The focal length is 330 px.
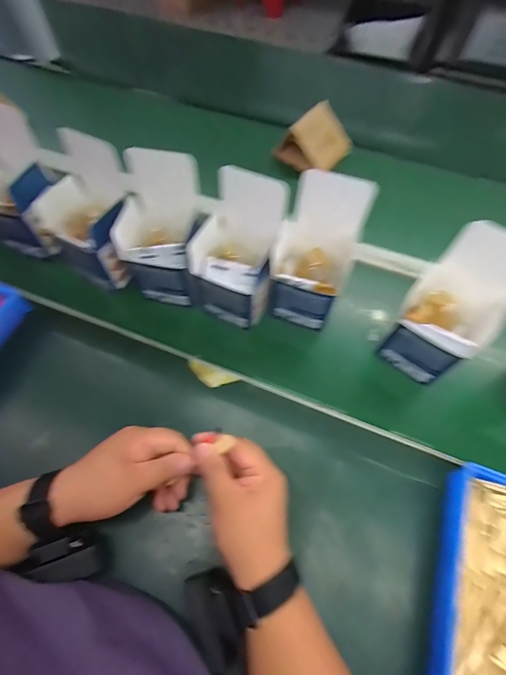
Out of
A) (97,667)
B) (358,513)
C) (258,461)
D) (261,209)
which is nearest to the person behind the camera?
(97,667)

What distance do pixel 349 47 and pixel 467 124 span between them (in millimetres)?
1654

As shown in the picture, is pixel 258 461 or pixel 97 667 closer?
pixel 97 667

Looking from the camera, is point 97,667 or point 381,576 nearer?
point 97,667

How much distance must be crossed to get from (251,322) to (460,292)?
0.856 feet

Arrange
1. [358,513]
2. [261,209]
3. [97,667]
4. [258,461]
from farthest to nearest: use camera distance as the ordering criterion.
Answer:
1. [261,209]
2. [358,513]
3. [258,461]
4. [97,667]

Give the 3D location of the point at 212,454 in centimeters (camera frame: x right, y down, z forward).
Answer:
(-3.9, 11.4, 32.2)

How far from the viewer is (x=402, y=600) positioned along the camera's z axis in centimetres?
33.3

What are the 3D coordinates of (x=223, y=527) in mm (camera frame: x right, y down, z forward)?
(-26, 165, 289)

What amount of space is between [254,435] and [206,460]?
0.343 ft

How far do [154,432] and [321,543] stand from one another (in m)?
0.21

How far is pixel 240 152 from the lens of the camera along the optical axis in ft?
4.39

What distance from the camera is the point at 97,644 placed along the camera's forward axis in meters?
0.24

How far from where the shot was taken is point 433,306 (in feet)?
1.27

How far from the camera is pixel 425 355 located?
40.1cm

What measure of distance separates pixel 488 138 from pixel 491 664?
877mm

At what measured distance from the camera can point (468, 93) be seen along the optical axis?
2.357ft

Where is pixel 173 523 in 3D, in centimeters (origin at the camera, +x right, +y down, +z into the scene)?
(-8.7, 20.3, 36.1)

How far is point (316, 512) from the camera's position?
36.6cm

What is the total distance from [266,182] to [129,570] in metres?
0.44

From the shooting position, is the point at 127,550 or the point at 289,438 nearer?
the point at 127,550

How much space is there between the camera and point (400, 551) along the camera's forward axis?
13.79 inches

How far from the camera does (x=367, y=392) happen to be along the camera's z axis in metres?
0.49
